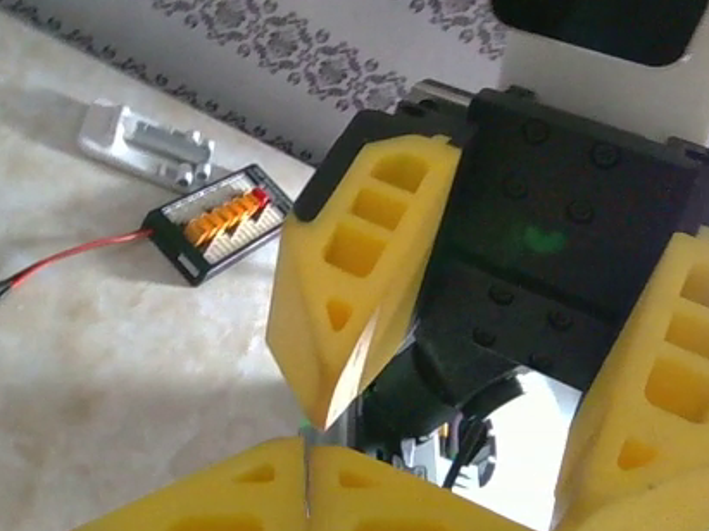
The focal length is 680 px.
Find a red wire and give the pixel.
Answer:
(80,254)

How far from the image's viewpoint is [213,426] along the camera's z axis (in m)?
0.455

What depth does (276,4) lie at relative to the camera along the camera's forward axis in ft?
2.109

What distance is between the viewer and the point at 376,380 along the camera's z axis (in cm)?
52.7

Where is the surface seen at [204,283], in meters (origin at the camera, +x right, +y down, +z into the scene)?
(-0.117, 0.014, 0.524)

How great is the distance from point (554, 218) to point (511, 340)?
37 millimetres

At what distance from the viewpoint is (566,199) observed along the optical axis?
16.3cm

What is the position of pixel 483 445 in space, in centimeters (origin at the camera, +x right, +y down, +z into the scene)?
(10.8, 15.2, 59.0)

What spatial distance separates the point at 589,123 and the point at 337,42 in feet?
1.803

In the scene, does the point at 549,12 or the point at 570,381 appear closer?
the point at 549,12

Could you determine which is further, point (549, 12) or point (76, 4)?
point (76, 4)

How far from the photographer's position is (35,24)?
658mm

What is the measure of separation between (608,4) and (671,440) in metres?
0.080

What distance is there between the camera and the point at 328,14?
65.0cm

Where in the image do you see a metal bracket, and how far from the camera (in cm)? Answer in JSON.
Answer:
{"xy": [142, 143], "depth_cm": 55.1}

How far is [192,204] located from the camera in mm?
541

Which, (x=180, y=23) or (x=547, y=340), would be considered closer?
(x=547, y=340)

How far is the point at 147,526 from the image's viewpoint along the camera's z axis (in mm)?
68
